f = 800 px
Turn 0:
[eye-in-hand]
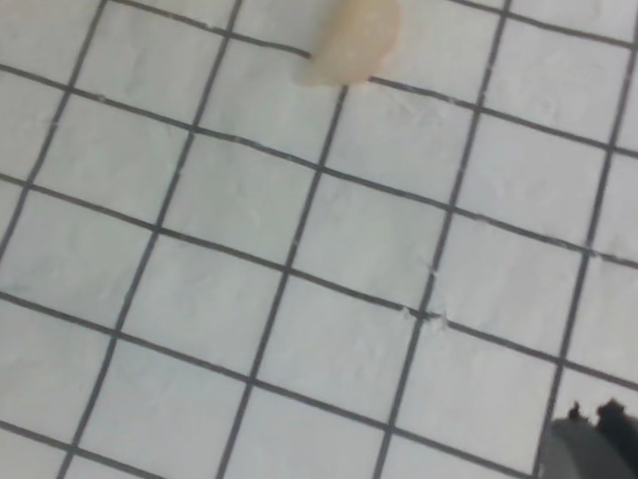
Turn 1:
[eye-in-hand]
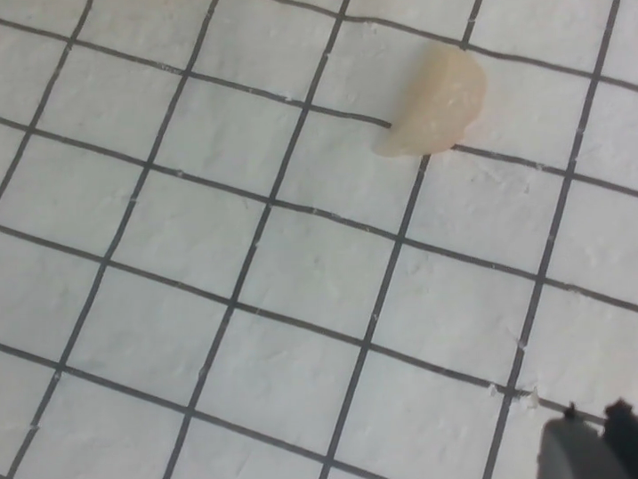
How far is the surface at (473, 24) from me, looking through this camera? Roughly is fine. 309 mm or so.
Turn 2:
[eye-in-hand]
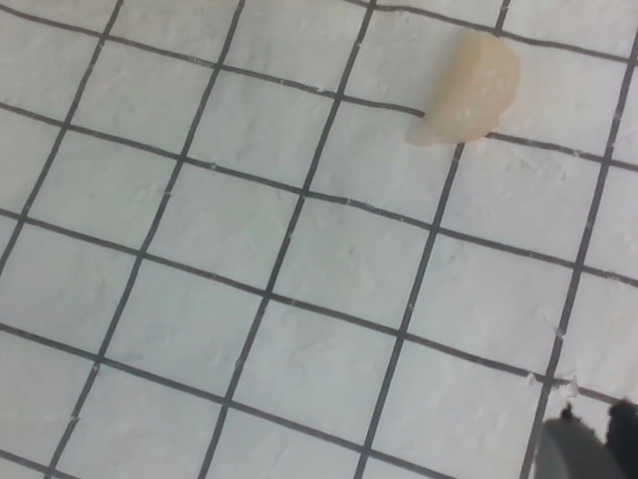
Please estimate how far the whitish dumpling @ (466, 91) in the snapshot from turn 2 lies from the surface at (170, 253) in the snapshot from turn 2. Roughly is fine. approx 121 mm
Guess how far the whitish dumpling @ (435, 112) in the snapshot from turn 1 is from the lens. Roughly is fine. It's 296 mm away.
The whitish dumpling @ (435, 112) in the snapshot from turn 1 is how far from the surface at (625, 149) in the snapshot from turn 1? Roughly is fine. I get 66 mm.
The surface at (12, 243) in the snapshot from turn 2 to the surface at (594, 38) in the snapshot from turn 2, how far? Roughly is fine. They're about 224 mm apart.
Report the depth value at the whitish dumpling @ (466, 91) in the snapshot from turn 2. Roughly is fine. 296 mm or so.
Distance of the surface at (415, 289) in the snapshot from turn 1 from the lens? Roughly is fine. Around 275 mm.
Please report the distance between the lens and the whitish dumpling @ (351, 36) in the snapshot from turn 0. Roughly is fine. Looks like 292 mm.
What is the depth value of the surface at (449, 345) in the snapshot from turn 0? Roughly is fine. I'd estimate 274 mm.
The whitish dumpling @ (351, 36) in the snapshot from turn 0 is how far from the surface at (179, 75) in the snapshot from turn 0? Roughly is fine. About 64 mm.
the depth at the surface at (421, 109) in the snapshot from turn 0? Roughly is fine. I'd say 299 mm.
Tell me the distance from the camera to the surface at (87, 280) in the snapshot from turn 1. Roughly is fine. Roughly 281 mm from the viewpoint.
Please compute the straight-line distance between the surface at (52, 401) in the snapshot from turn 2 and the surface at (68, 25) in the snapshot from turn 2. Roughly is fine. Straight line: 150 mm.
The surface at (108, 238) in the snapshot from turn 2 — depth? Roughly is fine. 290 mm or so.
